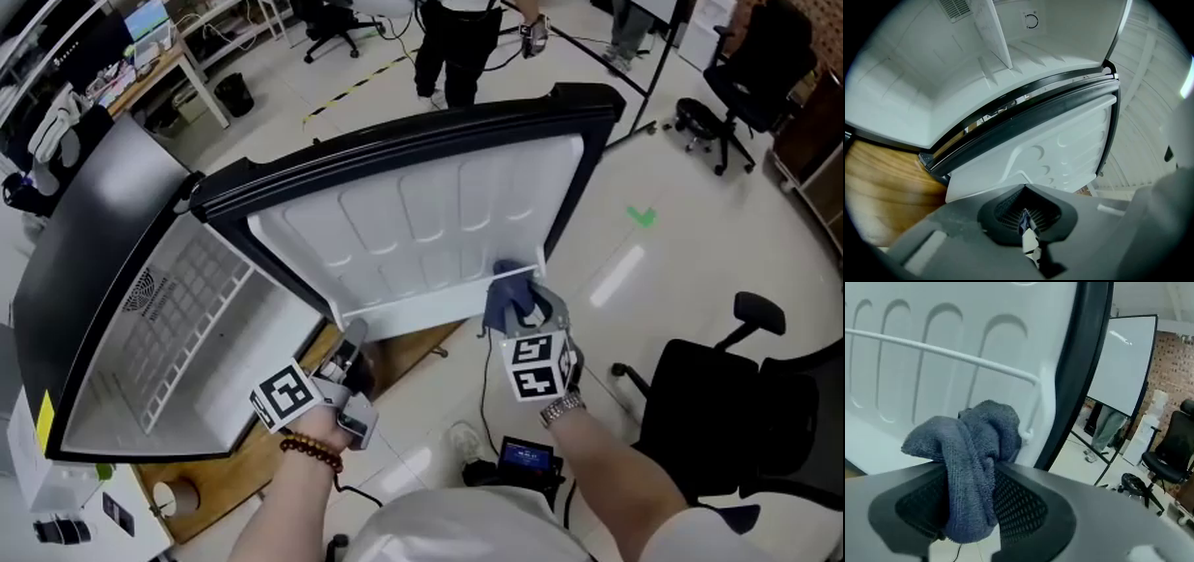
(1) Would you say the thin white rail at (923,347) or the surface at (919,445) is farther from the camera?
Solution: Looking at the thin white rail at (923,347) and the surface at (919,445), the one further back is the thin white rail at (923,347).
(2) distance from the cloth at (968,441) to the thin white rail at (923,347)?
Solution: The Euclidean distance from the cloth at (968,441) to the thin white rail at (923,347) measures 0.103 m.
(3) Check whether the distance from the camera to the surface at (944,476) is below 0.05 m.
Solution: No
